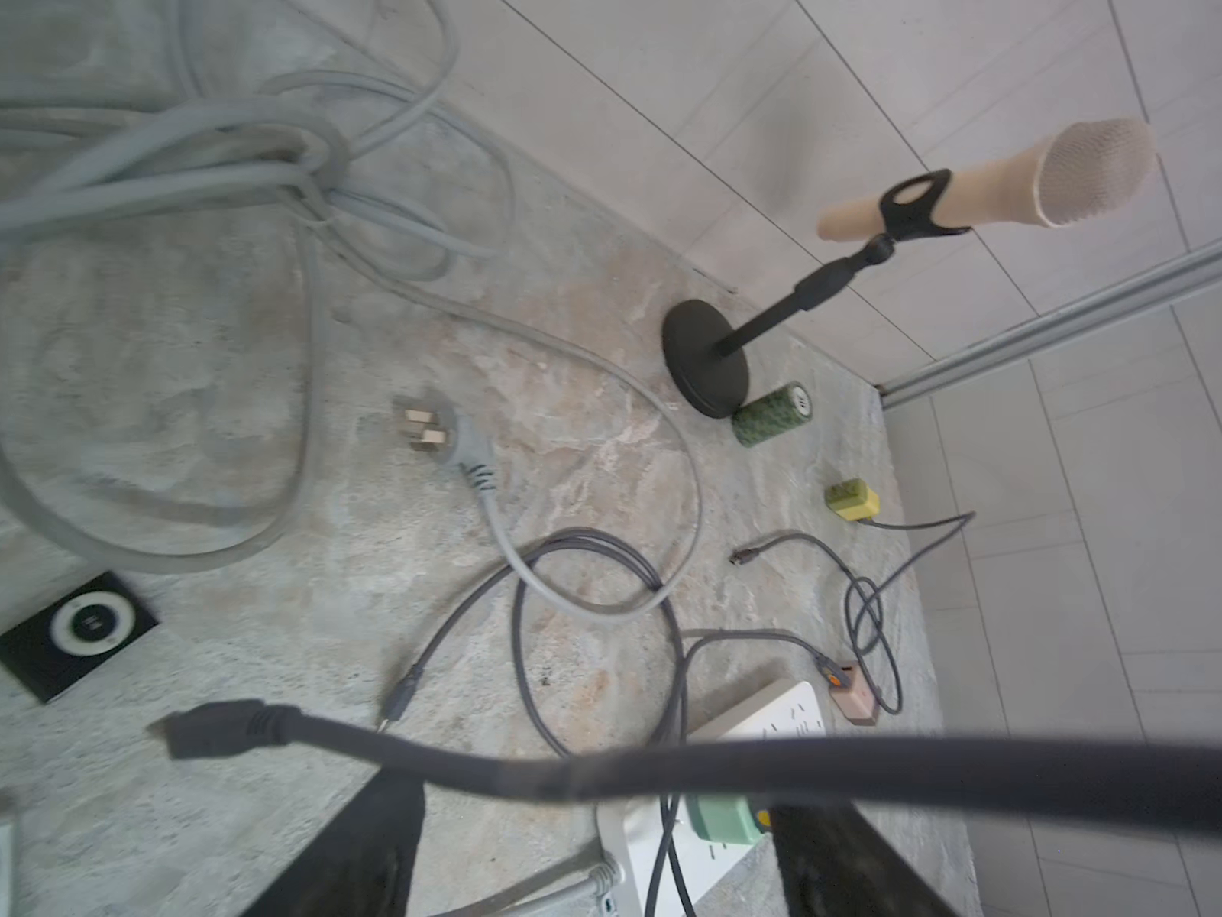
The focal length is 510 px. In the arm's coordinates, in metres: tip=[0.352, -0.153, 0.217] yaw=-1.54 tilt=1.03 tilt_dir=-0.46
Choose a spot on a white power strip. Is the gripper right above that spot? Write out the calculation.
White power strip: at (783, 711)
Going straight down, the gripper lands at: (598, 771)
Offset right in the picture ≈ 0.314 m
Offset up in the picture ≈ 0.006 m
Picture right, in the arm's axes = (cos(yaw), sin(yaw)) = (cos(-1.54), sin(-1.54)) = (0.031, -1.000)
Picture up, in the arm's axes = (-sin(yaw), cos(yaw)) = (1.000, 0.031)
Move = offset right × picture right + offset up × picture up = 0.314 × (0.031, -1.000) + 0.006 × (1.000, 0.031) = (0.016, -0.314) m
New position = tip + move = (0.352, -0.153) + (0.016, -0.314) = (0.368, -0.467) m
Distance to move = √(0.016² + (-0.314)²) = 0.314 m
Lined up (within 0.02 m)? 0.314 ≥ 0.02, so no
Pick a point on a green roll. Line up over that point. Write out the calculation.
Green roll: at (779, 412)
Going straight down, the gripper lands at: (598, 771)
Offset right in the picture ≈ 0.320 m
Offset up in the picture ≈ 0.244 m
Picture right, in the arm's axes = (cos(yaw), sin(yaw)) = (cos(-1.54), sin(-1.54)) = (0.031, -1.000)
Picture up, in the arm's axes = (-sin(yaw), cos(yaw)) = (1.000, 0.031)
Move = offset right × picture right + offset up × picture up = 0.320 × (0.031, -1.000) + 0.244 × (1.000, 0.031) = (0.254, -0.312) m
New position = tip + move = (0.352, -0.153) + (0.254, -0.312) = (0.606, -0.465) m
Distance to move = √(0.254² + (-0.312)²) = 0.402 m
Lined up to begin with (within 0.02 m)? 0.402 ≥ 0.02, so no
